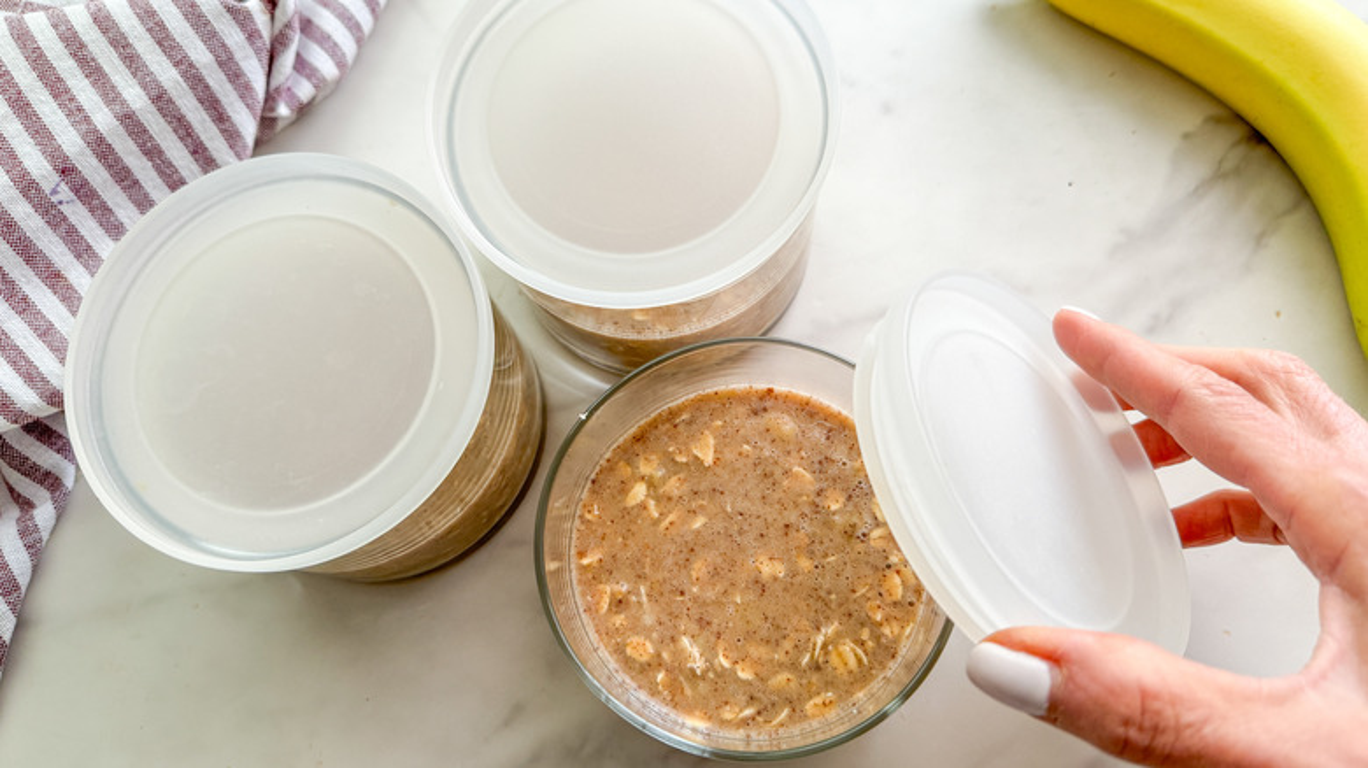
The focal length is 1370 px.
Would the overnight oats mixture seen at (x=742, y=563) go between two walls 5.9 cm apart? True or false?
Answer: False.
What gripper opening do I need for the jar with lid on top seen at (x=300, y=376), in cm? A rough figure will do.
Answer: 8
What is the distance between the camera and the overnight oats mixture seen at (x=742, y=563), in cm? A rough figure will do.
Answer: 30
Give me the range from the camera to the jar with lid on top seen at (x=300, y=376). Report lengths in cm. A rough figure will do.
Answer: 27
